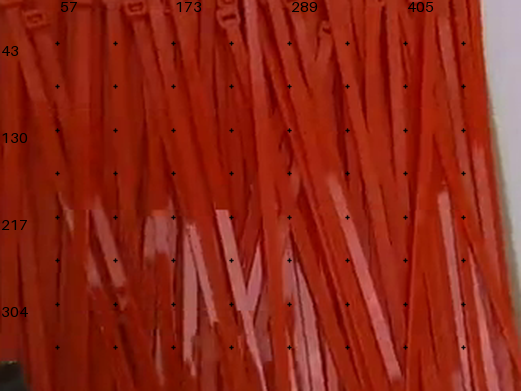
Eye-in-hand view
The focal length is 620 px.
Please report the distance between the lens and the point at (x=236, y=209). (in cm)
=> 25.8 centimetres
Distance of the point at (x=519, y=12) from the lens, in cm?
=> 30.7 centimetres
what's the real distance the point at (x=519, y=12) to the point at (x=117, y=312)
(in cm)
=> 24.5 centimetres
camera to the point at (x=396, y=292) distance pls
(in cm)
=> 26.1 centimetres
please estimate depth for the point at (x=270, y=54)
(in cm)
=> 26.8 centimetres
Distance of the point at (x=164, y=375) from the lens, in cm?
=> 24.5 centimetres
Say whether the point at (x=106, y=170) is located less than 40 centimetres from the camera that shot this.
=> yes
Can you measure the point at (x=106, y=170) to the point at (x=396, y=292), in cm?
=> 13.1 centimetres
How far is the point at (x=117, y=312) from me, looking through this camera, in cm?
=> 24.7 centimetres
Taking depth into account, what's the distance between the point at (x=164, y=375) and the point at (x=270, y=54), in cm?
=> 14.0 centimetres
